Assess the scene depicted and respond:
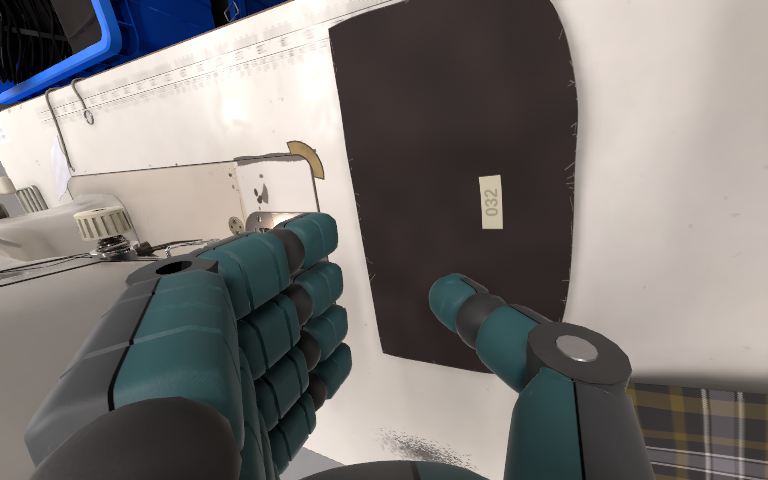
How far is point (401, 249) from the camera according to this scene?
24.2 cm

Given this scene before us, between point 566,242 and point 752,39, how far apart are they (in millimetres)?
121

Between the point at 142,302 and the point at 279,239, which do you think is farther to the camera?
the point at 279,239

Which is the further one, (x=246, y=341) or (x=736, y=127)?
(x=736, y=127)

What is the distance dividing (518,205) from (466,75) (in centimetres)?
9.0

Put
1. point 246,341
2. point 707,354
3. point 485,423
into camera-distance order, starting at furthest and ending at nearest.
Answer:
point 485,423 → point 707,354 → point 246,341

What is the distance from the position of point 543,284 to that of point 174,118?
0.39 meters

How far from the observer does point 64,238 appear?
14.06 inches

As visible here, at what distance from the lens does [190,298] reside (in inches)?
2.76

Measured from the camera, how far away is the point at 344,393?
34.6 cm

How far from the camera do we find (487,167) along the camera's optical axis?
19.2 cm

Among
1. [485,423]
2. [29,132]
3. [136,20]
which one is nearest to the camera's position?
[485,423]

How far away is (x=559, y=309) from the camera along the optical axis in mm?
206

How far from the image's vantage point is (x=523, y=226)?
7.77 inches

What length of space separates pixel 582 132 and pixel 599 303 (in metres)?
0.12

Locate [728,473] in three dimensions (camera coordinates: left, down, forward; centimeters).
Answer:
(-22.5, 15.3, 18.9)

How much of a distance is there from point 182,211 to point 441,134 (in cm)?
33.1

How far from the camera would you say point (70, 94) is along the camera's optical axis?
0.37 m

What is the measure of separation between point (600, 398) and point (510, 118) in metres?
0.15

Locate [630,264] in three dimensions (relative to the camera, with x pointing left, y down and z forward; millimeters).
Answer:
(-157, 16, 184)

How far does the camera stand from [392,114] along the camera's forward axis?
20.5 centimetres

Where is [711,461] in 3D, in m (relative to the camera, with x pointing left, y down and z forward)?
(-0.216, 0.146, 0.191)

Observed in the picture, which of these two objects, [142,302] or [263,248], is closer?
[142,302]
